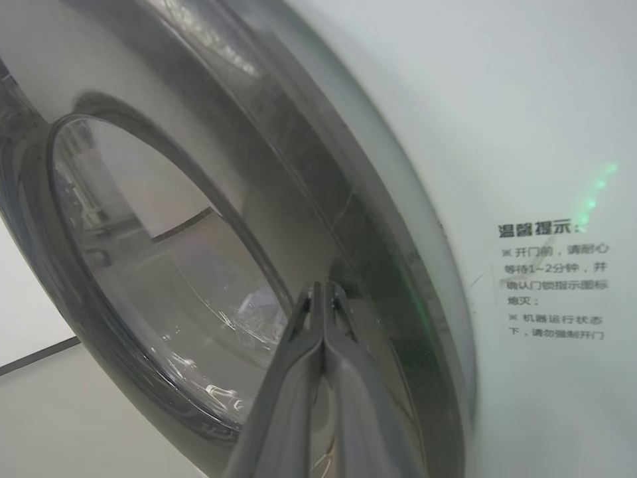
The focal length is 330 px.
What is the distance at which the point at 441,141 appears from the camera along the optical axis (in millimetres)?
84

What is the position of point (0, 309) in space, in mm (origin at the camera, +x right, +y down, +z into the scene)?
(-1221, 272, 1170)

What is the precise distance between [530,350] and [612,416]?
29 mm

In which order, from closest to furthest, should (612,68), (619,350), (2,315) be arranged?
1. (612,68)
2. (619,350)
3. (2,315)

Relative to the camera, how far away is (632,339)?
7.9cm

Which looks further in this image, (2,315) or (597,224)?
(2,315)

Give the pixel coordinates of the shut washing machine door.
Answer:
(166, 252)

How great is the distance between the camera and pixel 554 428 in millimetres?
101

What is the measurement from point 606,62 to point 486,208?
1.49 inches

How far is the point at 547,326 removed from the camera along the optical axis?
0.290ft

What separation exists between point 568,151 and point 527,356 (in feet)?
0.197

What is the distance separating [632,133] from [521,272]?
0.039m

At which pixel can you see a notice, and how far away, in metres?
(551, 278), 0.083 metres

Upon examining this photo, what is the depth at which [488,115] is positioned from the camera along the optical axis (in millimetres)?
76

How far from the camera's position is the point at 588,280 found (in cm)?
7.9

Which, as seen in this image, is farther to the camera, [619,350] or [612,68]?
[619,350]

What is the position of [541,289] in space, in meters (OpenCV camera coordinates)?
(0.059, 0.013, 0.085)

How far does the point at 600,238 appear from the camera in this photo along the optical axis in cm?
7.4

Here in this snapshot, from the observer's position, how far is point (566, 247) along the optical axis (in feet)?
0.258
